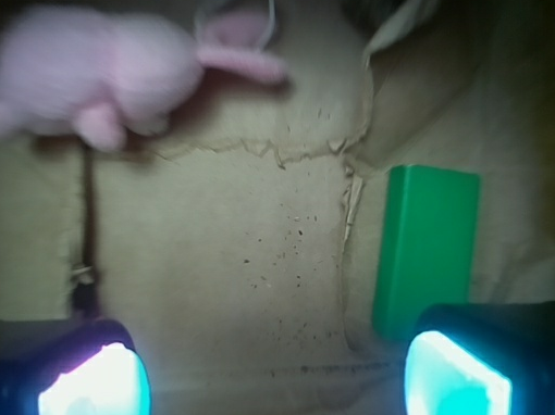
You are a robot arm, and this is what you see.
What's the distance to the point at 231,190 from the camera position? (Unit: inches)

6.0 in from the camera.

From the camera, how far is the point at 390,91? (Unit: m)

About 0.156 m.

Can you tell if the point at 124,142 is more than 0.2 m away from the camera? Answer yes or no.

no

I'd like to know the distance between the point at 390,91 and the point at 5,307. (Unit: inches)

It comes to 7.5 in.

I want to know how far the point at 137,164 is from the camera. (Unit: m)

I'd estimate 0.151 m.

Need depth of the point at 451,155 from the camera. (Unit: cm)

The point at 451,155 sits about 15.6 cm away.

